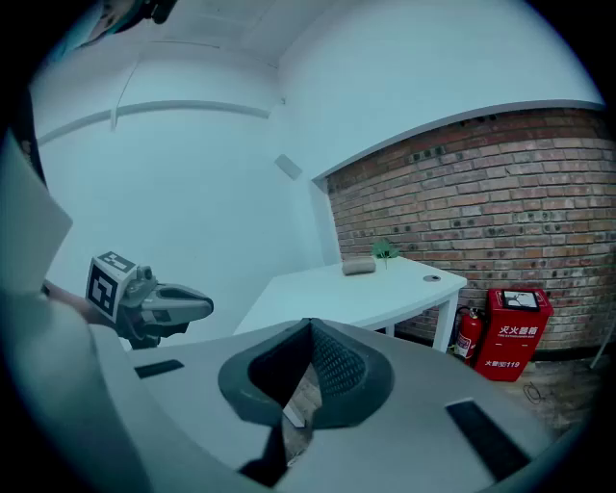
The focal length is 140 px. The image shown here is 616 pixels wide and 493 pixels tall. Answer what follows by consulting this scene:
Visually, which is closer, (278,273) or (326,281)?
(326,281)

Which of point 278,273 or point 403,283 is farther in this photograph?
point 278,273

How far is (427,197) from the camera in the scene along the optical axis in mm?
671

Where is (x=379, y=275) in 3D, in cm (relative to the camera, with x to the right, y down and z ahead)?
(31.6, 13.8, 59.9)

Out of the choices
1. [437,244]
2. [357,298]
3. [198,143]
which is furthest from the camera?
[198,143]

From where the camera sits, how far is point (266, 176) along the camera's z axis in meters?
1.053

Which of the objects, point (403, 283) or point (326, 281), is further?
point (326, 281)

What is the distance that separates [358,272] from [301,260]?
620 millimetres

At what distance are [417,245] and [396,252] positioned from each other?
0.545ft

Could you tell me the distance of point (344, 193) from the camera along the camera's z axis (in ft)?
3.646

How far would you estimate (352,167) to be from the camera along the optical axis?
99.4 cm

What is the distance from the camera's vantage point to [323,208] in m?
1.204

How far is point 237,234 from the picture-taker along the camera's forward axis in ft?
3.044

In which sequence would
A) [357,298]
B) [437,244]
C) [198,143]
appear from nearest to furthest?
[357,298] → [437,244] → [198,143]

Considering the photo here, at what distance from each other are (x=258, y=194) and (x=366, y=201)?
2.607ft

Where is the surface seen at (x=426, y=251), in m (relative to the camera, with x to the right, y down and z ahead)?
(0.714, 0.042, 0.733)

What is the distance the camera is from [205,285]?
797 mm

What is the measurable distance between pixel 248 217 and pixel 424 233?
115.1 cm

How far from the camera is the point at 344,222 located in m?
1.182

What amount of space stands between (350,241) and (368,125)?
83.4 cm

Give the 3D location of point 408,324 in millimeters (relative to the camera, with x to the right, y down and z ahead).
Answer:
(719, 577, 844)

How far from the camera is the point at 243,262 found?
37.35 inches

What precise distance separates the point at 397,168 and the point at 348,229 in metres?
0.576
